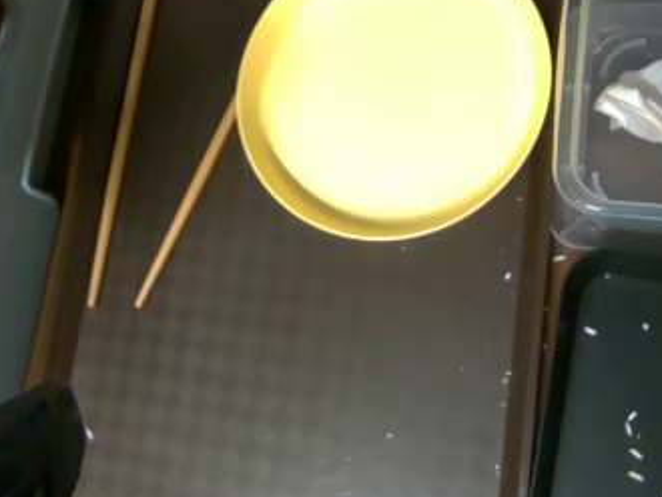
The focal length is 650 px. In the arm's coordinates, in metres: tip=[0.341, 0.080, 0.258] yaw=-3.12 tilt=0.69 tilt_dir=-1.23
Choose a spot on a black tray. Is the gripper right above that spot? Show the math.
Black tray: at (307, 393)
Where the gripper would land: (519, 377)
Error right in the image ~ -0.119 m
Error up in the image ~ -0.011 m
Image right, in the arm's axes = (cos(yaw), sin(yaw)) = (cos(-3.12), sin(-3.12)) = (-1.000, -0.022)
Image up, in the arm's axes = (-sin(yaw), cos(yaw)) = (0.022, -1.000)
Move = error right * image right + error up * image up = -0.119 * (-1.000, -0.022) + (-0.011) * (0.022, -1.000) = (0.119, 0.014) m
Goal = tip + move = (0.341, 0.080) + (0.119, 0.014) = (0.460, 0.094) m
Distance to move = sqrt(0.119**2 + 0.014**2) = 0.120 m
Lined up (within 0.02 m)? 0.120 >= 0.02, so no
